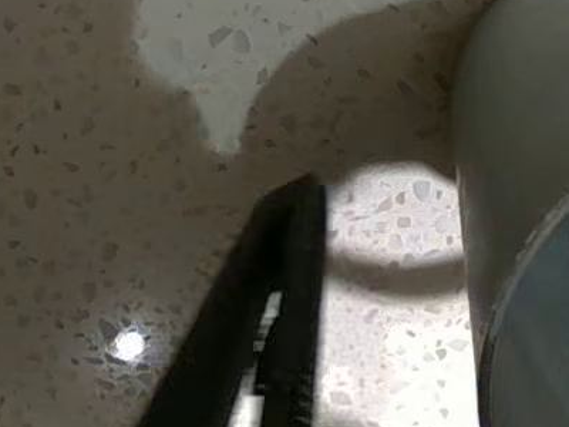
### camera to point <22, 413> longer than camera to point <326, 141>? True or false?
true

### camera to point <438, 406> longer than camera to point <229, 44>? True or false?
true

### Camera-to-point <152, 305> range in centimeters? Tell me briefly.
Looks like 23 centimetres.

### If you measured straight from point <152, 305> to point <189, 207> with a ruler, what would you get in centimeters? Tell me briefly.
~3 centimetres

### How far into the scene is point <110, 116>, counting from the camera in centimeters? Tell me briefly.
21 centimetres or so.

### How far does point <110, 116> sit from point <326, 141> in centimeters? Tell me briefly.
Best guess: 5 centimetres.

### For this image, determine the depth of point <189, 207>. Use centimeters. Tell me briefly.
Roughly 22 centimetres.

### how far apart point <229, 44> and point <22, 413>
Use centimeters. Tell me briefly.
Estimated: 11 centimetres.

